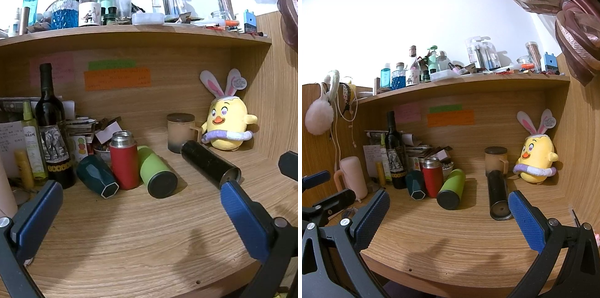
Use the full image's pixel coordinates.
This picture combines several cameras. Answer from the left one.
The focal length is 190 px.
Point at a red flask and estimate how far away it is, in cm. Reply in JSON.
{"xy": [123, 160], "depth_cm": 39.6}
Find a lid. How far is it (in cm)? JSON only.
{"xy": [180, 117], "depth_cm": 58.2}
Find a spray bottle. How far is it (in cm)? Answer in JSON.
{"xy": [32, 145], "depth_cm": 39.9}
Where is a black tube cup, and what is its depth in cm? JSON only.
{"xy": [208, 165], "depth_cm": 41.4}
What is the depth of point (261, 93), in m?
0.506
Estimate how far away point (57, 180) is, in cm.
40.8
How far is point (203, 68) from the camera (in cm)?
62.2
